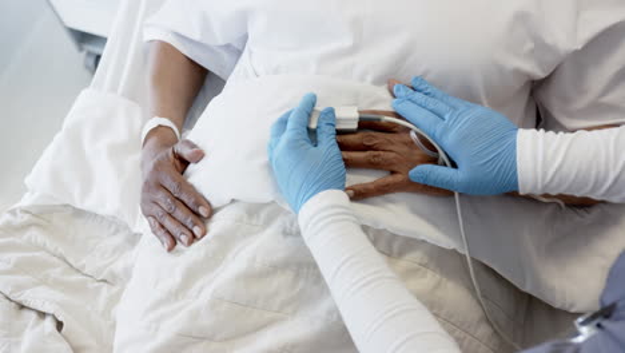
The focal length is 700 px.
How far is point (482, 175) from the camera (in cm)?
100.0
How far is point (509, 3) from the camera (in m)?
1.027
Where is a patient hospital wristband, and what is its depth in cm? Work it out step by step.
Location: (156, 125)
Edges: (143, 129), (175, 126)
Apparent size = √((175 - 143)² + (129 - 126)²) = 32 px
Real size ≈ 5.8 cm
Distance from the camera = focal length × real size / apparent size = 700 × 5.8 / 32 = 126.9 cm
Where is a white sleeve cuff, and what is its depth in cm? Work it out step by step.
Location: (319, 206)
Edges: (299, 221), (343, 191)
Apparent size = √((343 - 299)² + (221 - 191)²) = 53 px
Real size ≈ 7.1 cm
Distance from the camera = focal length × real size / apparent size = 700 × 7.1 / 53 = 93.8 cm
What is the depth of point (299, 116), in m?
1.013
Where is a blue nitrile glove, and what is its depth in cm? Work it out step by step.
Location: (461, 141)
Edges: (397, 84), (516, 190)
Apparent size = √((516 - 397)² + (190 - 84)²) = 159 px
Real size ≈ 23.1 cm
Distance from the camera = focal length × real size / apparent size = 700 × 23.1 / 159 = 101.7 cm
